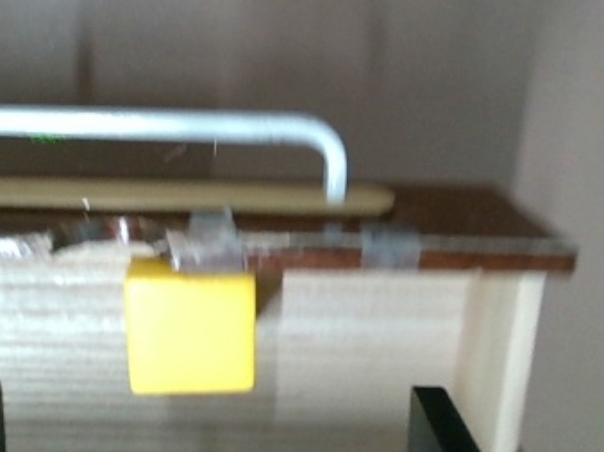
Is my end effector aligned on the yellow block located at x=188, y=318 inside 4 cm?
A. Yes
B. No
A.
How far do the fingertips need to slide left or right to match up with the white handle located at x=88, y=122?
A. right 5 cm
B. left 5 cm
B.
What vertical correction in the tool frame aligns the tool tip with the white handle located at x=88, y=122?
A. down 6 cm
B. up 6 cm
B.
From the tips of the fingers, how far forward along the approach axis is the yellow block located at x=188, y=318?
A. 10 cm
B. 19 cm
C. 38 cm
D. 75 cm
A.
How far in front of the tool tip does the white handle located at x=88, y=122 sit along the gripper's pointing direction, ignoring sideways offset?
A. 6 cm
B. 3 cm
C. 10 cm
C.
